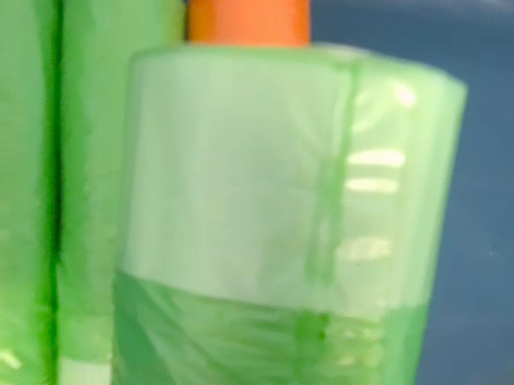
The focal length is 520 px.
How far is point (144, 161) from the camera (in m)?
0.06
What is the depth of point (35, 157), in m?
0.16
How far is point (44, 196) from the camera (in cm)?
16.2
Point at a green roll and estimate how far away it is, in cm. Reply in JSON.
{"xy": [263, 317], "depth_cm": 5.9}
